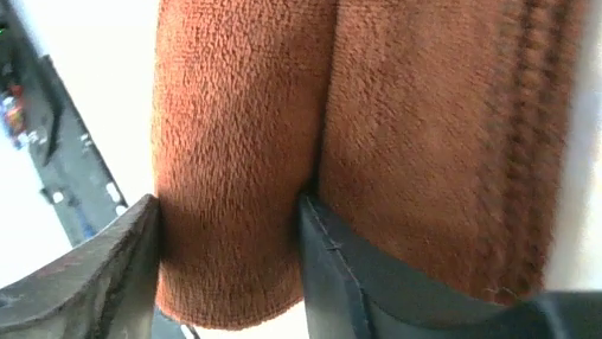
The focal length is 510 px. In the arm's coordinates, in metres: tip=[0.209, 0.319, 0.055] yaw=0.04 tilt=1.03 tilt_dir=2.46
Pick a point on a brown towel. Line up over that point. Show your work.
Brown towel: at (444, 59)
Where the gripper would land: (233, 204)
Offset right in the picture ≈ 0.046 m
Offset up in the picture ≈ 0.045 m
Picture right, in the arm's axes = (cos(yaw), sin(yaw)) = (cos(0.04), sin(0.04)) = (0.999, 0.040)
Picture up, in the arm's axes = (-sin(yaw), cos(yaw)) = (-0.040, 0.999)
Move = offset right × picture right + offset up × picture up = 0.046 × (0.999, 0.040) + 0.045 × (-0.040, 0.999) = (0.044, 0.047) m
Target = tip + move = (0.209, 0.319) + (0.044, 0.047) = (0.253, 0.366) m
Distance to move = √(0.044² + 0.047²) = 0.064 m
Lined up already (within 0.02 m)? 0.064 ≥ 0.02, so no
